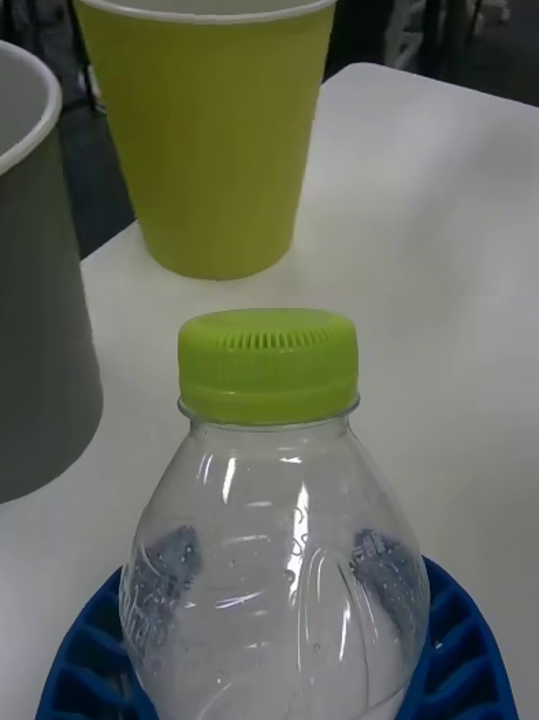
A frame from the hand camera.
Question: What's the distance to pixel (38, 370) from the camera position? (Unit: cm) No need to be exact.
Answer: 31 cm

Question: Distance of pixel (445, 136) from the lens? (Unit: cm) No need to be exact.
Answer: 76 cm

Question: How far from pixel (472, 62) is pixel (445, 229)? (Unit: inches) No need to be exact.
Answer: 126 in

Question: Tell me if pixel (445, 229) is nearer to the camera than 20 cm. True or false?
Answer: false

